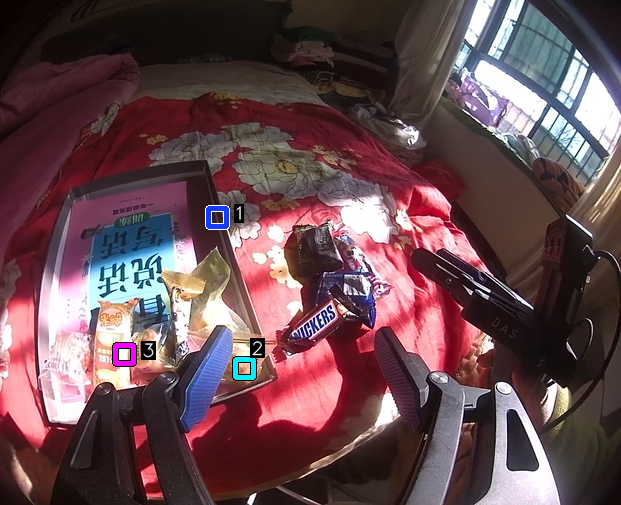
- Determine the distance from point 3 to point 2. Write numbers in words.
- Four inches.
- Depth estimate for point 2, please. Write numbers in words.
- Six inches.
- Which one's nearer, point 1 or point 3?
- Point 3.
